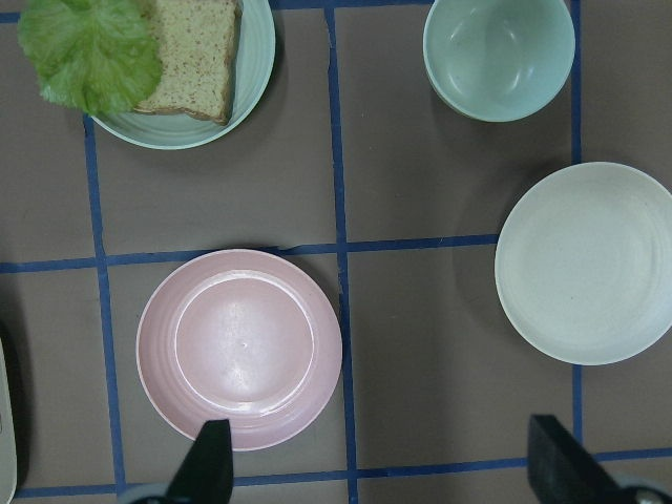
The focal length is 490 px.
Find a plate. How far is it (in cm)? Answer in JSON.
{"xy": [584, 254], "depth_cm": 49.7}
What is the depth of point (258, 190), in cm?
49.1
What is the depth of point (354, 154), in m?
0.489
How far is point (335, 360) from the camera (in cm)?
49.3
